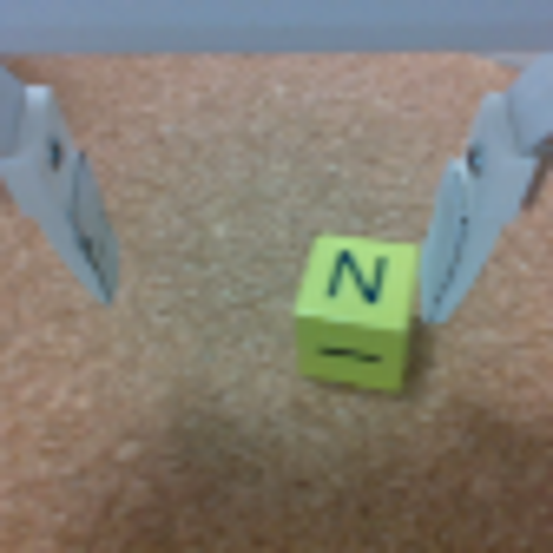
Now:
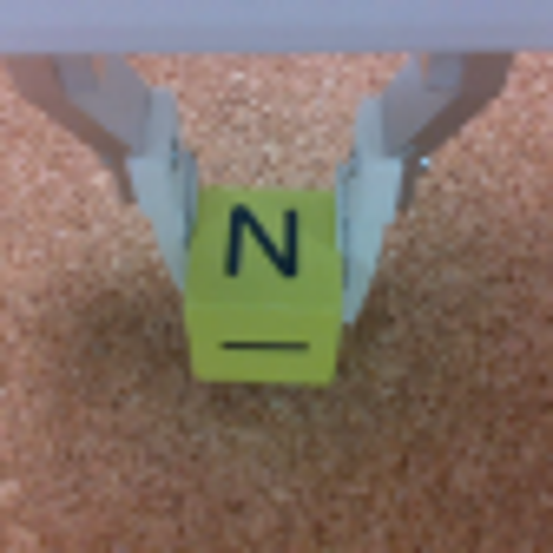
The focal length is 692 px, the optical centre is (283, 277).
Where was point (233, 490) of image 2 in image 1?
[300, 470]
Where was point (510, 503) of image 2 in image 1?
[515, 509]
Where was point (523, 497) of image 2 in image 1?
[526, 506]
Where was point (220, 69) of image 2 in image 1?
[321, 160]
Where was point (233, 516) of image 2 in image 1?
[299, 489]
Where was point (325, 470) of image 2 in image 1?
[373, 466]
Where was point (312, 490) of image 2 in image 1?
[361, 478]
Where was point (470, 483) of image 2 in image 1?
[485, 490]
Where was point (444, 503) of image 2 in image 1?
[463, 502]
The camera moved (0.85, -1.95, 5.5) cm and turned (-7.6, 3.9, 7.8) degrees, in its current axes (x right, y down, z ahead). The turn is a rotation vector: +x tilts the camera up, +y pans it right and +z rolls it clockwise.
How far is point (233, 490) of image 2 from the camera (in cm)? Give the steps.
Match in image 1: (300, 470)
Lens distortion: small
With the camera's turn undone = (300, 470) rotated by (7.6, -3.9, -7.8) degrees = (272, 373)
Disparity in y = 373 − 490 = -117 px
Pixels from centre = 373 − 277 = 96 px
Depth = (focal length × move down − pixels from centre × move ahead) ÷ disparity = (692 × (-1.95) − 96 × 5.5) ÷ (-117) = (-1349.4 − 528) ÷ (-117) = -1877.4 ÷ (-117) = 16.0 cm
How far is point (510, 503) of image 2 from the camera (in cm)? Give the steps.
Match in image 1: (515, 509)
Lens distortion: small
With the camera's turn undone = (515, 509) rotated by (7.6, -3.9, -7.8) degrees = (479, 379)
Disparity in y = 379 − 503 = -124 px
Pixels from centre = 379 − 277 = 102 px
Depth = (focal length × move down − pixels from centre × move ahead) ÷ disparity = (692 × (-1.95) − 102 × 5.5) ÷ (-124) = (-1349.4 − 561) ÷ (-124) = -1910.4 ÷ (-124) = 15.4 cm
